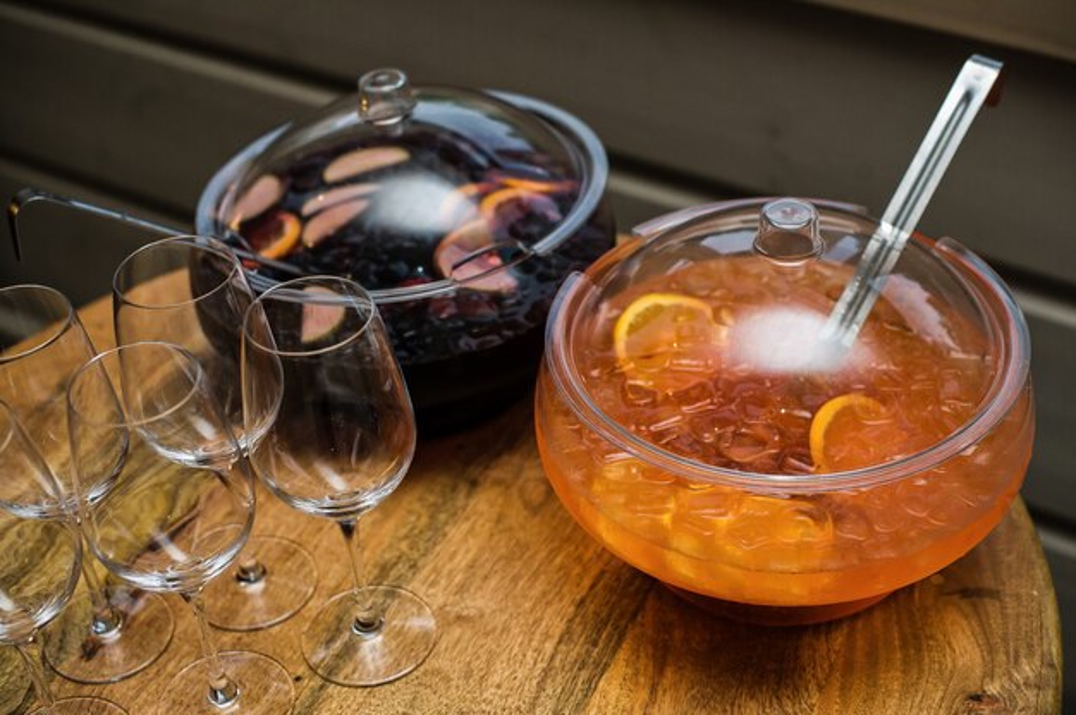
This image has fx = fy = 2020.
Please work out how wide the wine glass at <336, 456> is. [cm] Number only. 8.8
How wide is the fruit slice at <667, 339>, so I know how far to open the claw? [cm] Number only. 6.1
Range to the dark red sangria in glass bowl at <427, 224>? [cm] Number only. 127.2
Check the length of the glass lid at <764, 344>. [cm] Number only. 27.9
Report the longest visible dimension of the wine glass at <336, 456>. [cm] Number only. 22.9
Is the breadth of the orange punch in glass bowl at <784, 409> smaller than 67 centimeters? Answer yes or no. yes
